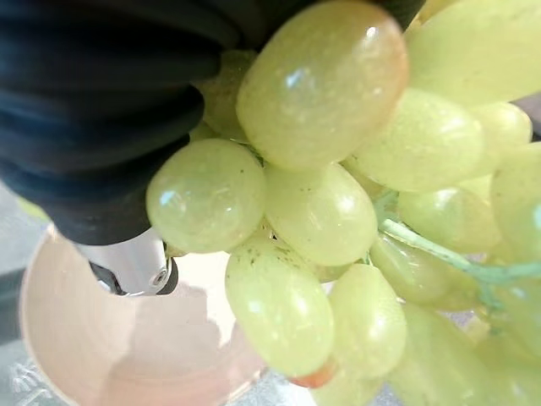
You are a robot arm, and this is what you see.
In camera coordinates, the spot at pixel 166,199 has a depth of 6.4 cm.
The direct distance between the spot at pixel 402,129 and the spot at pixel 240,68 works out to 4.6 cm.
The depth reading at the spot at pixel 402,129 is 7.0 cm.
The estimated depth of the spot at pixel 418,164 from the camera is 7.1 cm.
